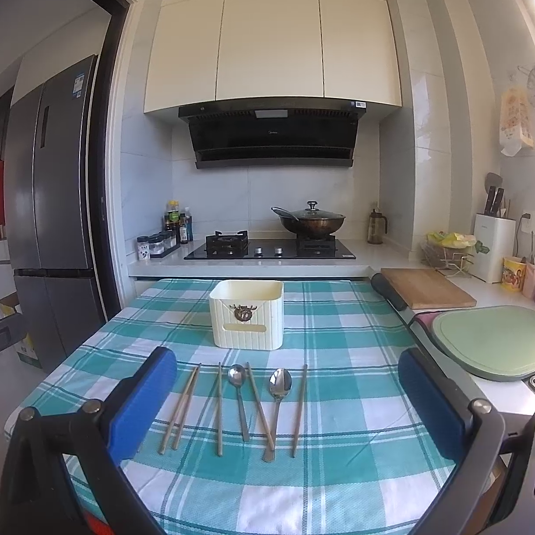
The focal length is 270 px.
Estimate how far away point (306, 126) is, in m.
1.24
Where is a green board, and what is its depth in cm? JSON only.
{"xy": [501, 342], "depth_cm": 42.0}
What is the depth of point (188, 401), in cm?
41.7
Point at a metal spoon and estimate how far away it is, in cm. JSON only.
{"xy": [279, 383], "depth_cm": 45.8}
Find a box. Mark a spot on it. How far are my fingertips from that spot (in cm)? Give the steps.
Where the fingertips would meet: pixel (288, 342), depth ≈ 12.9 cm
Box: pixel (245, 308), depth ≈ 56.1 cm
Ahead = object depth − fingertip depth = 56.1 − 12.9 = 43.2 cm
Right of the fingertips ≈ -8.7 cm
Down from the fingertips ≈ 4.8 cm
Straight-line distance = √(ahead² + right² + down²) = √(43.2² + (-8.7)² + 4.8²) = 44.3 cm
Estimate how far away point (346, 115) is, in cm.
115.3
